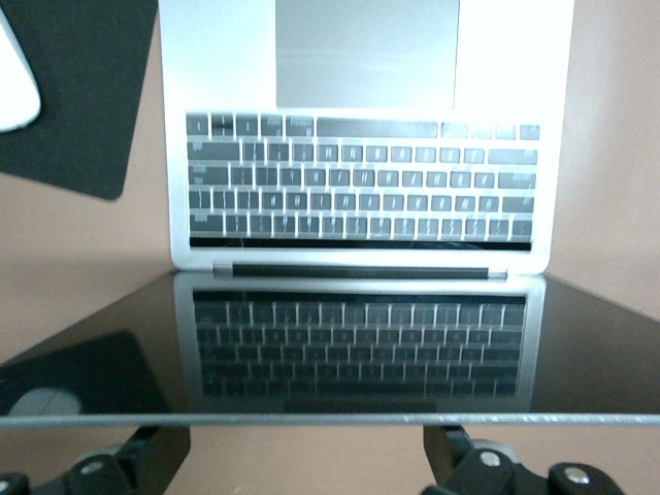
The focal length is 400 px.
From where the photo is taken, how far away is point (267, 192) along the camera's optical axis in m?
0.31

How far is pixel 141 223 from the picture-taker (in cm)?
31.9

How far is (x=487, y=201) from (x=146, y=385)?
10.50 inches

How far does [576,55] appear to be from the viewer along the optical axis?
303 mm

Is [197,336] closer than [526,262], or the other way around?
[197,336]

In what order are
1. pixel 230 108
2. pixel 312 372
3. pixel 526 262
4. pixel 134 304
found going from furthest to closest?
pixel 526 262
pixel 230 108
pixel 134 304
pixel 312 372

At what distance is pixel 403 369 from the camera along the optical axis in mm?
168

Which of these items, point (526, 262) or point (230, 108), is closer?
point (230, 108)

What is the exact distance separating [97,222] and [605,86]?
1.357 feet

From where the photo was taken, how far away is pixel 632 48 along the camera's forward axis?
302 mm

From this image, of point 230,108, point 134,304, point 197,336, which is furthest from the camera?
point 230,108

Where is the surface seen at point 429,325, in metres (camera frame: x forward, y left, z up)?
(0.221, -0.053, -0.041)

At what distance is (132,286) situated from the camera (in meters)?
0.33

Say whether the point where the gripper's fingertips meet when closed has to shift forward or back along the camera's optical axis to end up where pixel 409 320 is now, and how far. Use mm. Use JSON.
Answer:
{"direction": "forward", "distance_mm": 66}

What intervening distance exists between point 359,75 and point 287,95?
0.06 m

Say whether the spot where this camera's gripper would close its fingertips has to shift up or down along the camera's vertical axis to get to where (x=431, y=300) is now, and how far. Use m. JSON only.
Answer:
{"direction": "up", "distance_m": 0.030}

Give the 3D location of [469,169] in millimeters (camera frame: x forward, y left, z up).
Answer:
(309, -106, 64)

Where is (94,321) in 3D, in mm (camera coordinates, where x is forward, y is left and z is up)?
(211, 127, -37)

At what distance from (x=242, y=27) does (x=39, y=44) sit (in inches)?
6.05

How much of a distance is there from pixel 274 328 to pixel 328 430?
0.18 metres

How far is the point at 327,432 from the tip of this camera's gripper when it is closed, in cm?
20.6

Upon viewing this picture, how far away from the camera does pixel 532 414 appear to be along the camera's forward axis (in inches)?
5.12

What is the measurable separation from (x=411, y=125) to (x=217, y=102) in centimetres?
14.8

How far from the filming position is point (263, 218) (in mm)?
313

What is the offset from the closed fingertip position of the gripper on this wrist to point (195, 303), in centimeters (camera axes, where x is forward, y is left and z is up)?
(8.3, 7.5, 3.0)

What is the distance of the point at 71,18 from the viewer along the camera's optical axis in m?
0.29

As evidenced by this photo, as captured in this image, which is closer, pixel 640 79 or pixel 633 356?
pixel 633 356
